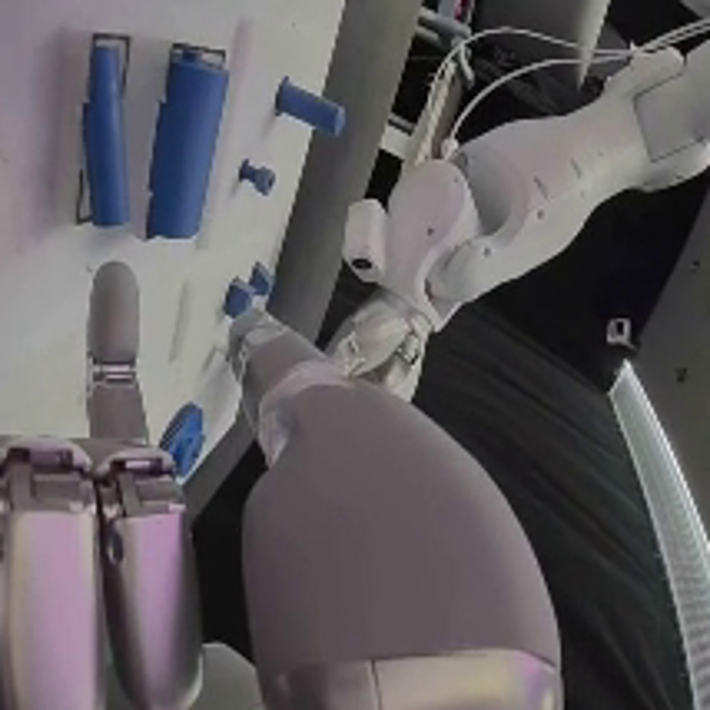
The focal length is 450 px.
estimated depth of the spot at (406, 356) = 41 cm
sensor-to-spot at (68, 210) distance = 14 cm
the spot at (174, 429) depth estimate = 31 cm
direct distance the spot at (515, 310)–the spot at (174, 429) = 266 cm
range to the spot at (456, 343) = 220 cm
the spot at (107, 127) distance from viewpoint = 12 cm
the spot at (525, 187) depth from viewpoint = 40 cm
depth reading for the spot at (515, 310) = 272 cm
